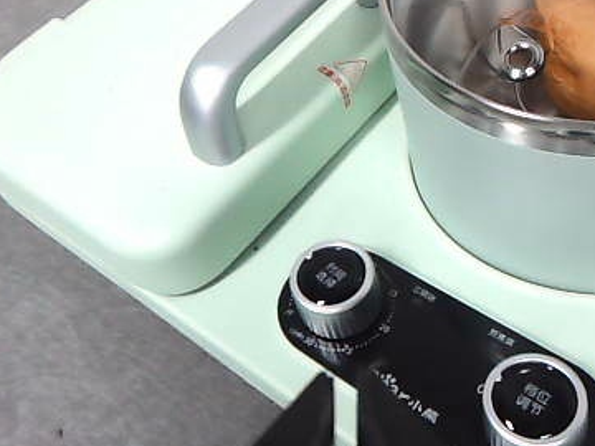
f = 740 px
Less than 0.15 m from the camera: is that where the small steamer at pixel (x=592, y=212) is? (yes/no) no
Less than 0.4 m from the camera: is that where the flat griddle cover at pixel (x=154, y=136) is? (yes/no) yes
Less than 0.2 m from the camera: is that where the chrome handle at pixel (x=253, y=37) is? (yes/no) no
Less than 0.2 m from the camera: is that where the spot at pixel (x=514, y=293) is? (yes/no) no
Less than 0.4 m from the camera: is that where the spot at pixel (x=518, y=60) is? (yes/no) yes
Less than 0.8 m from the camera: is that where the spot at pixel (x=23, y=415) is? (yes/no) yes
